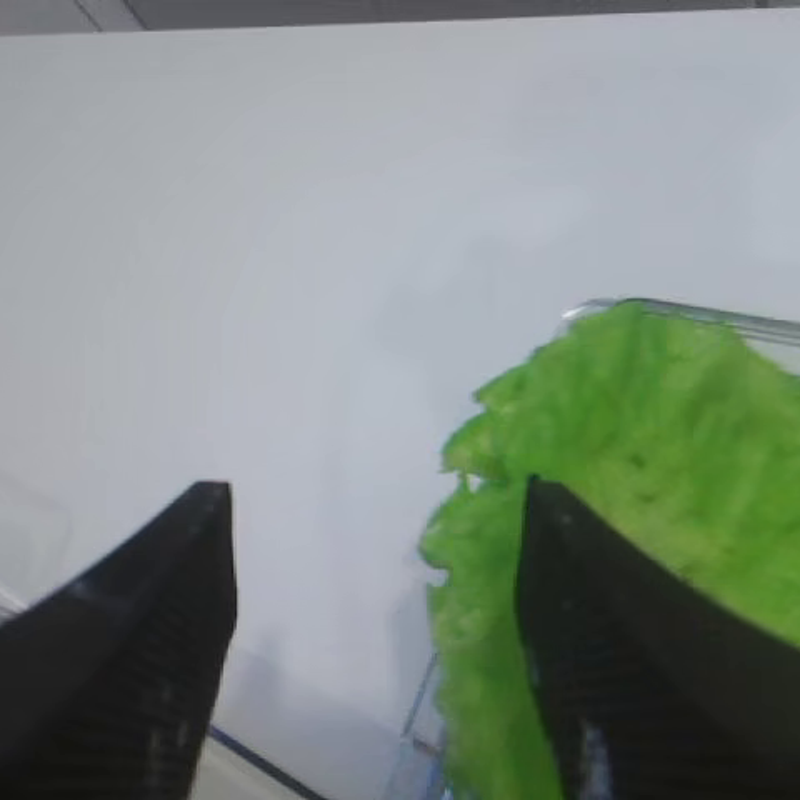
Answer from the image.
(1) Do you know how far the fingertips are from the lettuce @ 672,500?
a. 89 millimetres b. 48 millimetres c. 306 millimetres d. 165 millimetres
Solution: a. 89 millimetres
